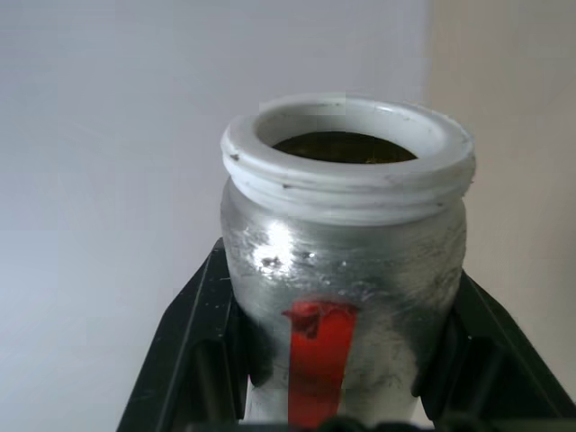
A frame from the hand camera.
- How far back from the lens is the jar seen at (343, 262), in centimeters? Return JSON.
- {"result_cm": 5.3}
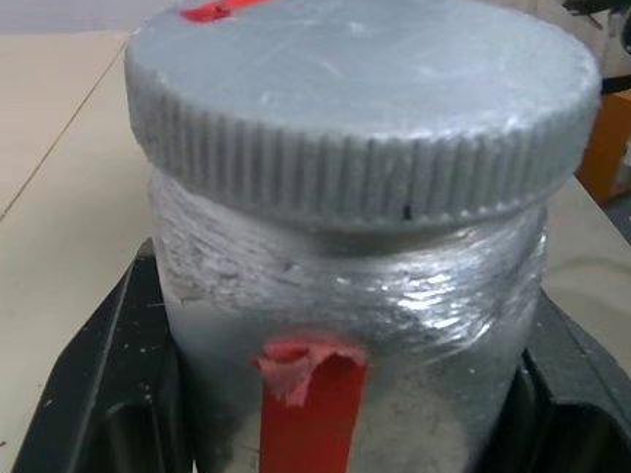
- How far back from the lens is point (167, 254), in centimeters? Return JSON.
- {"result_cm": 6.0}
